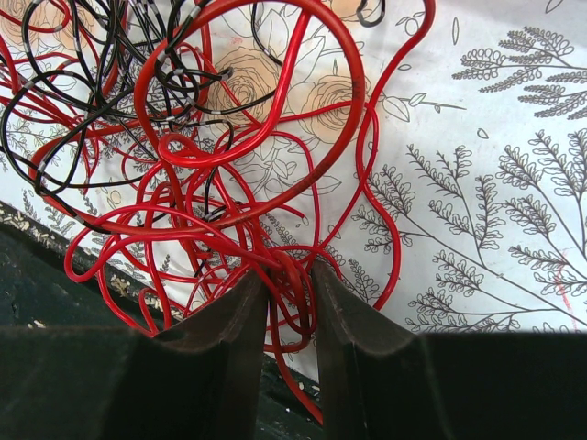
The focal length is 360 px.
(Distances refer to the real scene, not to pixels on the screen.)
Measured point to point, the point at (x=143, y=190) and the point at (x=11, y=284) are 16.6 centimetres apart.
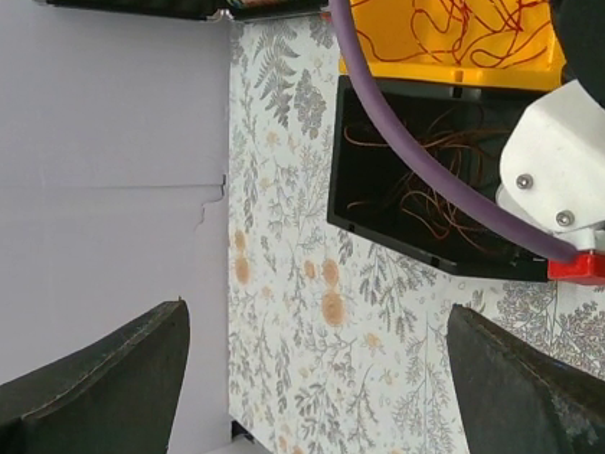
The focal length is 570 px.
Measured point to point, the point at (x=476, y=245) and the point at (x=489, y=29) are 16.2 centimetres apart.
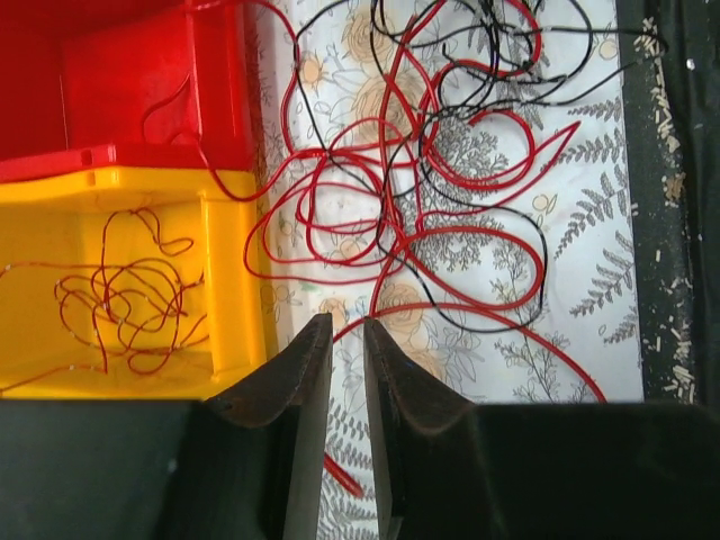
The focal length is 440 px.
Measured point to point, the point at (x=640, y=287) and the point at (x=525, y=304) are 5.4 centimetres apart.
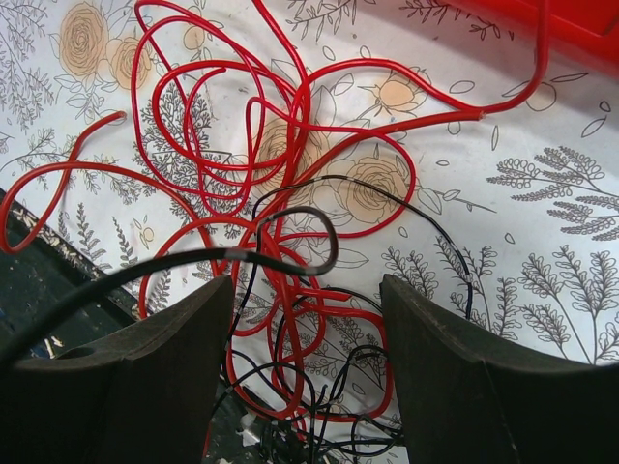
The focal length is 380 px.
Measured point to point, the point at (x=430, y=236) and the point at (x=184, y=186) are 12.1 centimetres apart.
